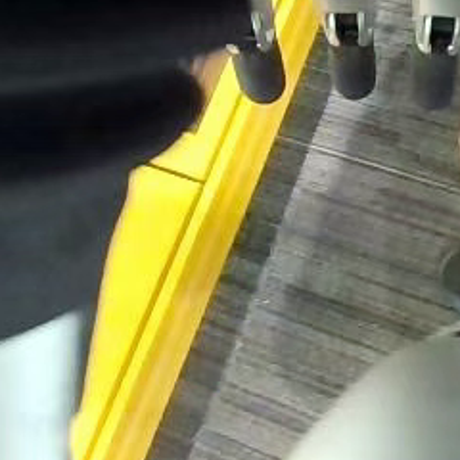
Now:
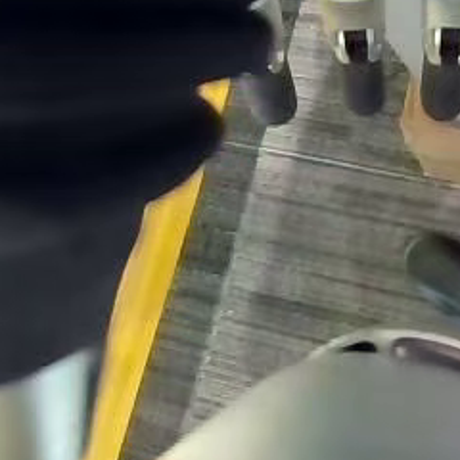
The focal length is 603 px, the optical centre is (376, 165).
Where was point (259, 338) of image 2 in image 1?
[291, 330]
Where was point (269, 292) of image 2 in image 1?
[305, 286]
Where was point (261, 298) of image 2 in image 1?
[297, 291]
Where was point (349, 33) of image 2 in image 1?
moved
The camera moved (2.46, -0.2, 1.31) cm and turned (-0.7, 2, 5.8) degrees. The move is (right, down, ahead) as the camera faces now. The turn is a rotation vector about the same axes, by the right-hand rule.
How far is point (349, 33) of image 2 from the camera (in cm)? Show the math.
Match in image 1: it moved, so can't triangulate
Estimated depth ~ 16.4 cm
